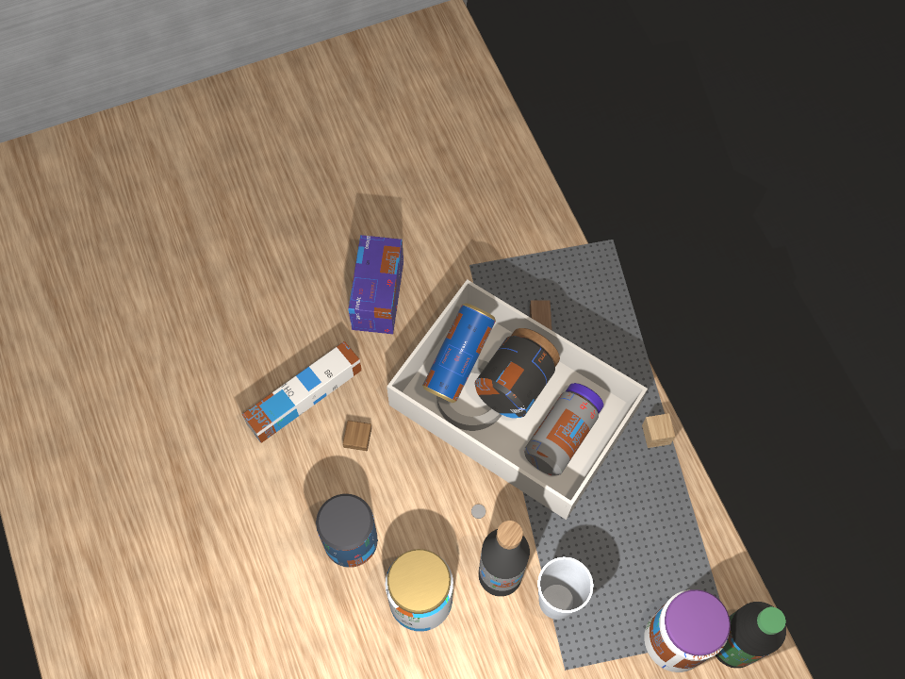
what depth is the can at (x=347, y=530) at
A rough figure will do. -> 1.4 m.
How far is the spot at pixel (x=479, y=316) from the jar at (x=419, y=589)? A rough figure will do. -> 0.4 m.
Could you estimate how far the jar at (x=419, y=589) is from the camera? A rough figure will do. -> 1.4 m.
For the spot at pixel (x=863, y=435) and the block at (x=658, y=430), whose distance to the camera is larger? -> The spot at pixel (x=863, y=435).
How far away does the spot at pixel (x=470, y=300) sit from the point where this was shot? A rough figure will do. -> 1.6 m.
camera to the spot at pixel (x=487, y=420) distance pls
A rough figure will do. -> 1.6 m.
